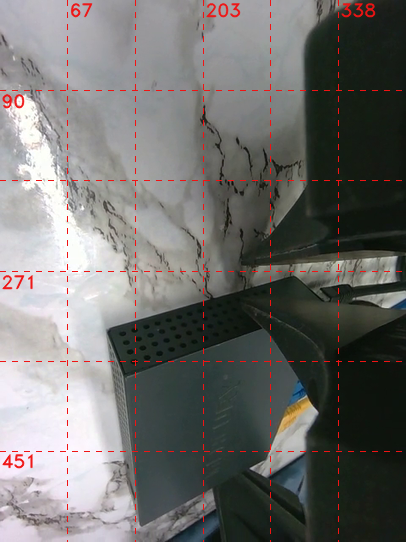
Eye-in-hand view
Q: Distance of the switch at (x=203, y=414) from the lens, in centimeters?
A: ~16.2 cm
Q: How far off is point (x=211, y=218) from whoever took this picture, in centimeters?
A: ~12.9 cm
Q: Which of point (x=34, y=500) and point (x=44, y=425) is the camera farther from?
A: Point (x=34, y=500)
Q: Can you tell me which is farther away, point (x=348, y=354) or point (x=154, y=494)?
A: Point (x=154, y=494)
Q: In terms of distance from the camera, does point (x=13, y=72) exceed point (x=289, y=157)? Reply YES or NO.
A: NO
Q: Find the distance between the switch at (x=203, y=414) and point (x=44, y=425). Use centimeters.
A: ~7.4 cm
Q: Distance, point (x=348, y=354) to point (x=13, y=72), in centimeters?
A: ~9.6 cm
